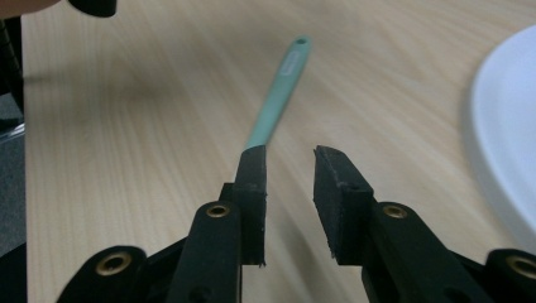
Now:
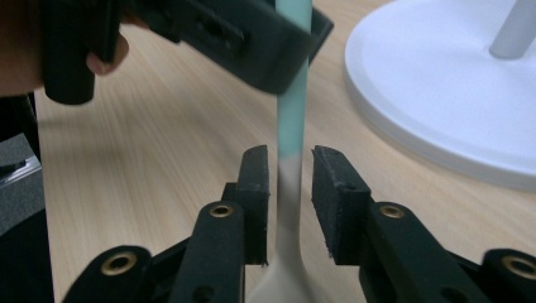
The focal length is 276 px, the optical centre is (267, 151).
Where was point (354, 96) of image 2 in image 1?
[490, 195]
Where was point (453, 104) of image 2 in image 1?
out of view
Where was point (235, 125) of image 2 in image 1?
[305, 212]
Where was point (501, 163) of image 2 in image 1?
out of view
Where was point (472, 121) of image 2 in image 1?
out of view
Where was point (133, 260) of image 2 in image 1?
on the gripper
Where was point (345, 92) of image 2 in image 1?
[469, 179]
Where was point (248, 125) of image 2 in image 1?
hidden
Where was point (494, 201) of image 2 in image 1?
out of view
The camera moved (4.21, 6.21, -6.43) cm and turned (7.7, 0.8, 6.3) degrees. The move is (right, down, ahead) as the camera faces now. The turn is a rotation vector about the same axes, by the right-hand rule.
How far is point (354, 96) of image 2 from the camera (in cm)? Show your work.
In image 1: (490, 195)
Lens distortion: small
Without the rotation = (490, 195) rotated by (-7.7, -0.8, -6.3) degrees = (495, 208)
Parallax in x = 495 - 354 = 141 px
Pixels from centre = 495 - 267 = 228 px
Depth = (focal length * move right - pixels from centre * move ahead) / parallax = (276 * 4.21 - 228 * (-6.43)) / 141 = (1161.96 - (-1466.04)) / 141 = 2628 / 141 = 18.6 cm
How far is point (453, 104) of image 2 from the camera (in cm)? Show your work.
In image 1: out of view, so can't triangulate
Depth by eye: about 16.1 cm
